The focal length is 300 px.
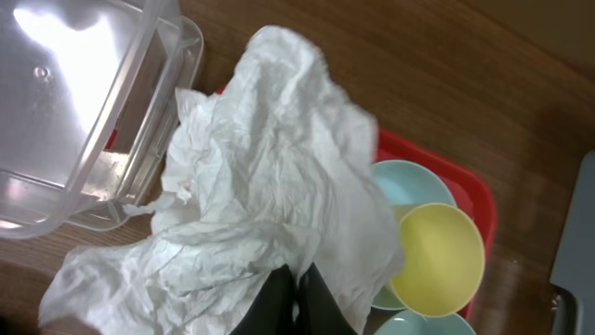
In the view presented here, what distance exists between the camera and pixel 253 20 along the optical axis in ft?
0.929

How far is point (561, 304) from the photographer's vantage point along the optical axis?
324 mm

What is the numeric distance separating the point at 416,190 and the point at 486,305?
0.163m

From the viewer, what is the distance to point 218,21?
0.276m

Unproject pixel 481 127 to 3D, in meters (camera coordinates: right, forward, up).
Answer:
(0.201, 0.328, 0.044)

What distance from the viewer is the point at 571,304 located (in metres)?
0.312

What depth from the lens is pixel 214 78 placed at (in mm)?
272

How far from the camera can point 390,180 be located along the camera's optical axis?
0.268m

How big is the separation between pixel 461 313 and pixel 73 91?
40.3 centimetres

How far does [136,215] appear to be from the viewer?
0.807 ft

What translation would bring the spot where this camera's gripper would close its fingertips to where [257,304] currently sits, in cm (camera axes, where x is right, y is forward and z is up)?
(-0.8, -3.0, 0.4)

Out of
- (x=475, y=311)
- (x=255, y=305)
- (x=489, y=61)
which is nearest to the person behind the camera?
(x=255, y=305)

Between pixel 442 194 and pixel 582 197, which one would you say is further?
pixel 582 197

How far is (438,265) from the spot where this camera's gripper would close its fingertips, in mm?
164

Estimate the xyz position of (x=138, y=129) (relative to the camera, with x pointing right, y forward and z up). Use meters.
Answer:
(-0.117, 0.221, 0.028)

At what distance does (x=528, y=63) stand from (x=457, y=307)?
1.002ft

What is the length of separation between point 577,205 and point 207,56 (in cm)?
42.5

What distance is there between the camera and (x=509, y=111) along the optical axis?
33.8cm

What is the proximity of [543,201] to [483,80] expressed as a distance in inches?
6.05

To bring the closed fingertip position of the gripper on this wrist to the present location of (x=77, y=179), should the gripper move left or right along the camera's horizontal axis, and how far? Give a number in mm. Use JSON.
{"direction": "left", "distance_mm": 110}

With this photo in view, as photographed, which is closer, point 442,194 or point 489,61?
point 442,194

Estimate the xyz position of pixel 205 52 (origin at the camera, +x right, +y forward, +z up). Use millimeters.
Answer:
(-83, 272, 105)

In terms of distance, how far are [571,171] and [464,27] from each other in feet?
0.693

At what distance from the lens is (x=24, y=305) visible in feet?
0.757

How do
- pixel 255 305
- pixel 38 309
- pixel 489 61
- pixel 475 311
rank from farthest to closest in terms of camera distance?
pixel 489 61 → pixel 475 311 → pixel 38 309 → pixel 255 305

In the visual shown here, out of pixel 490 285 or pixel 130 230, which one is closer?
pixel 130 230

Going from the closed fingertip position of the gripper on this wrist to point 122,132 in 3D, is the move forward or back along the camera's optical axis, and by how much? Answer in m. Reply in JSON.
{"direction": "forward", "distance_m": 0.091}
